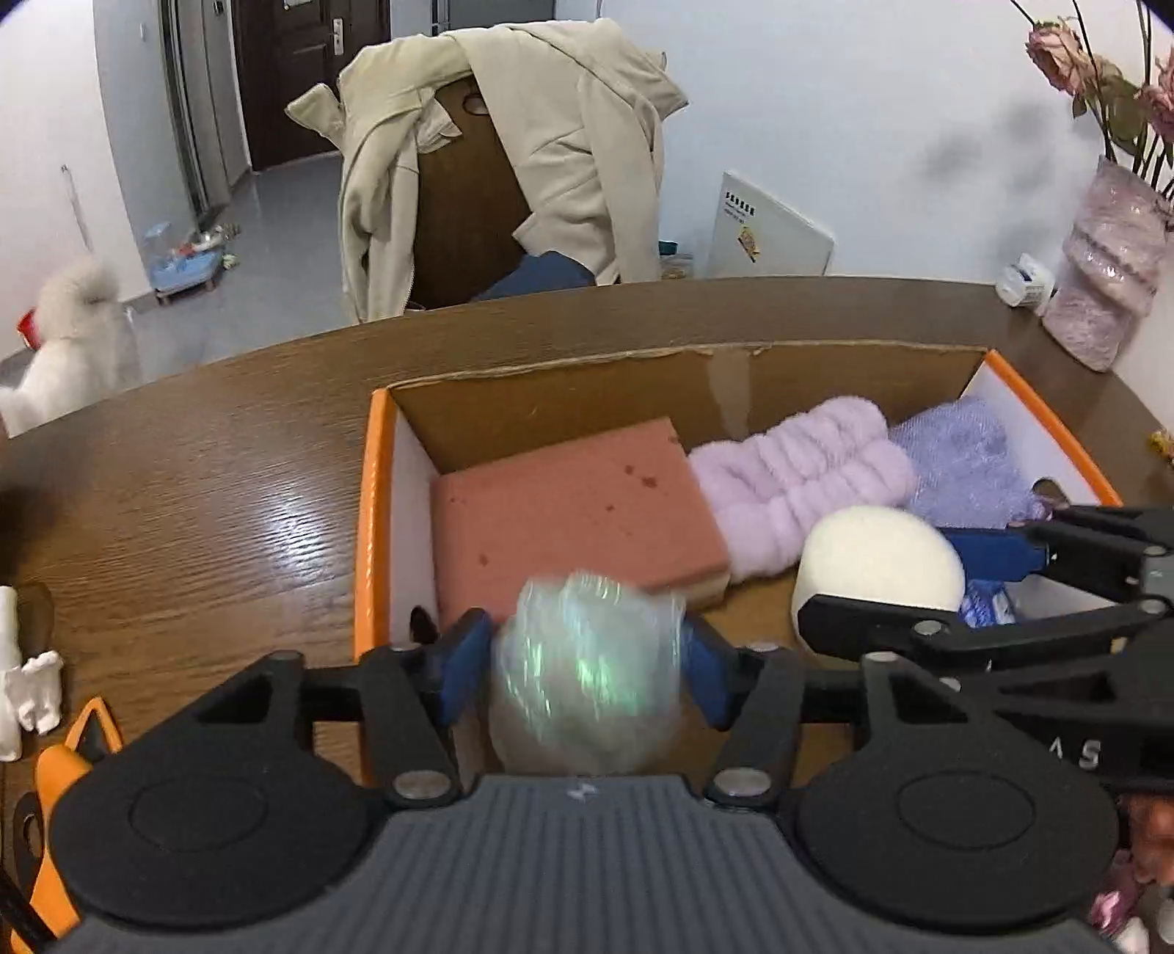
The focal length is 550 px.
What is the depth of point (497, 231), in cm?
79.1
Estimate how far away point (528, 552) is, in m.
0.188
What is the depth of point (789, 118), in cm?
90.3
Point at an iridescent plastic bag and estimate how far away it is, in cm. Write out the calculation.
Pixel: (585, 684)
Opposite edges: (492, 672), (679, 677)
Size in the image = √((679 − 492)² + (677 − 672)²) = 187 px
True size ≈ 4.6 cm
Depth = focal length × true size / size in the image = 550 × 4.6 / 187 = 13.5 cm
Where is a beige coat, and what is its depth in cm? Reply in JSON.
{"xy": [577, 100], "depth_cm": 68.1}
